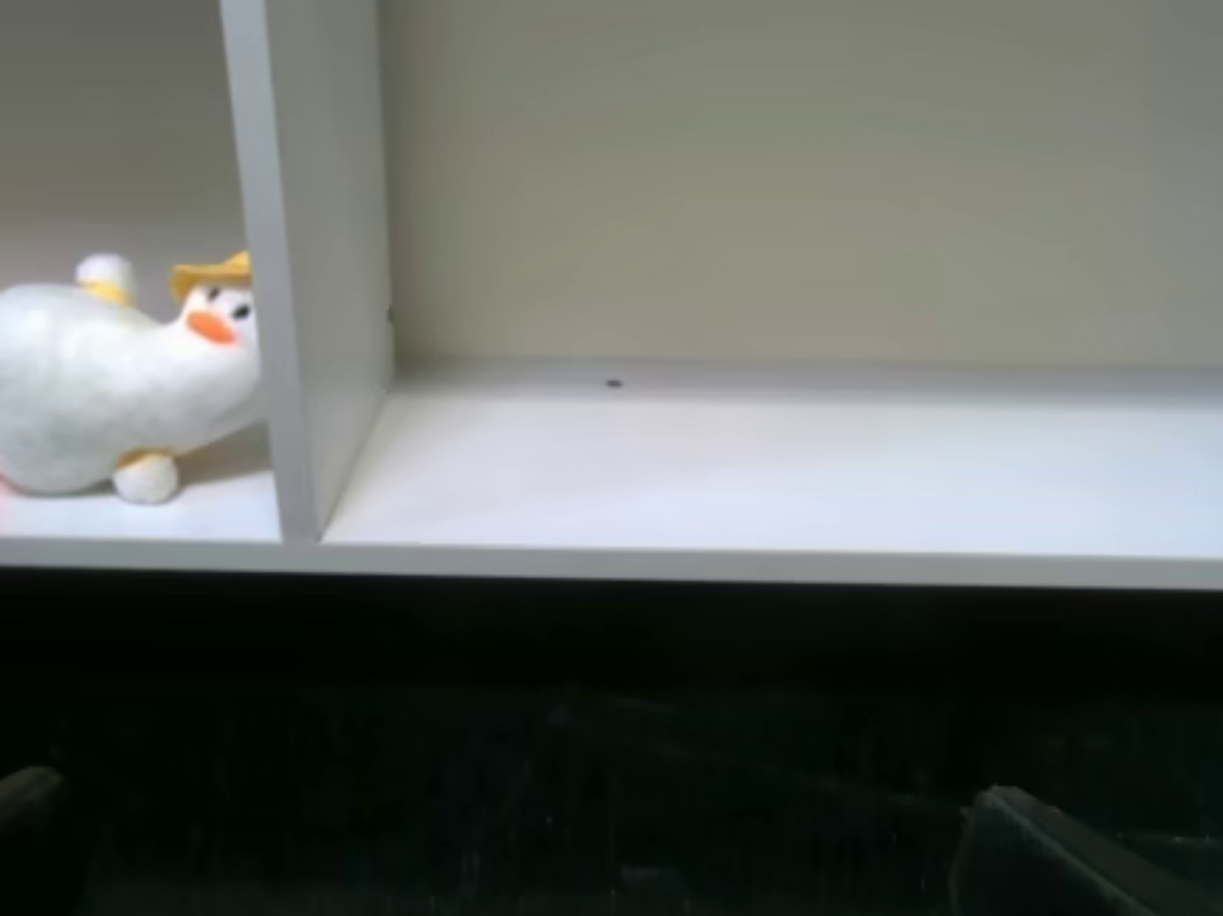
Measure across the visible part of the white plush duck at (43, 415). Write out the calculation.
True span ≈ 7.3 cm
Endpoints: (41, 287), (45, 492)
Apparent span = √((45 − 41)² + (492 − 287)²) = 205 px
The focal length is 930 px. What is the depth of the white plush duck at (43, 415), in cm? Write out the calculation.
Depth = focal length × true span / apparent span = 930 × 7.3 / 205 = 33.1 cm
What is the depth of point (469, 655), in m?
0.408
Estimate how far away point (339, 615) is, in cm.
43.5
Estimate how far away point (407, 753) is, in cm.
35.5
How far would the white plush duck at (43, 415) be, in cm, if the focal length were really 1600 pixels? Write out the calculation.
Depth = focal length × true span / apparent span = 1600 × 7.3 / 205 = 57.0 cm
